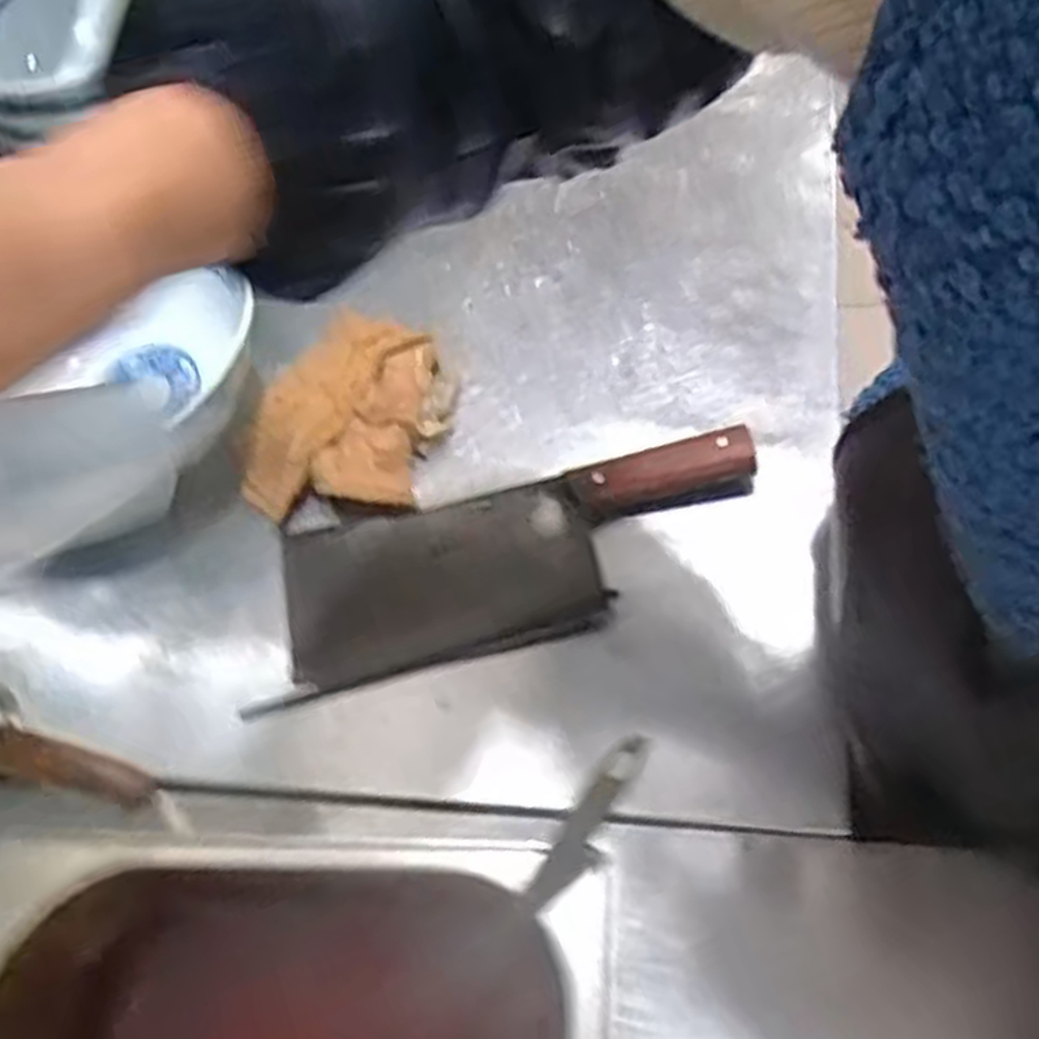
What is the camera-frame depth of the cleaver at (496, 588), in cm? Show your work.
Edge pixels: (284, 605), (753, 484)
Actual span across the view ≈ 27.9 cm
Span in the image = sqrt((753 - 284)^2 + (605 - 484)^2) = 484 px
Focal length ≈ 1030 px
Distance from the camera = focal length * actual span / span in the image = 1030 * 27.9 / 484 = 59.4 cm
